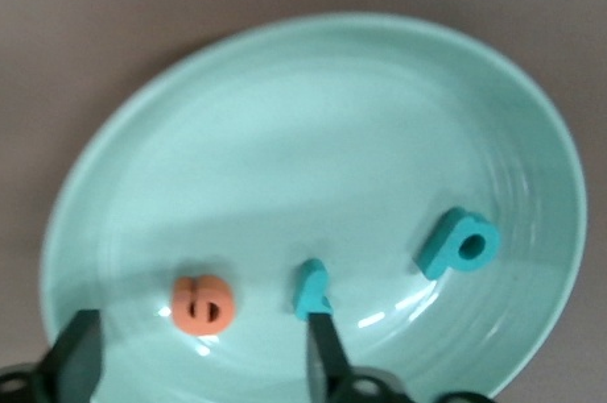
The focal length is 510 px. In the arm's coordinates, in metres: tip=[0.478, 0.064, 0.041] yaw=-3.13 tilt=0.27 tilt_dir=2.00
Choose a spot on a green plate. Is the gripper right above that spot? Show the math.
Green plate: pixel (317, 136)
Going straight down, the gripper lands at: (200, 267)
Offset right in the picture ≈ 0.044 m
Offset up in the picture ≈ 0.053 m
Picture right, in the arm's axes = (cos(yaw), sin(yaw)) = (cos(-3.13), sin(-3.13)) = (-1.000, -0.012)
Picture up, in the arm's axes = (-sin(yaw), cos(yaw)) = (0.012, -1.000)
Move = offset right × picture right + offset up × picture up = 0.044 × (-1.000, -0.012) + 0.053 × (0.012, -1.000) = (-0.043, -0.054) m
New position = tip + move = (0.478, 0.064) + (-0.043, -0.054) = (0.435, 0.010) m
Length of the move = √((-0.043)² + (-0.054)²) = 0.069 m
Lined up (within 0.02 m)? 0.069 ≥ 0.02, so no
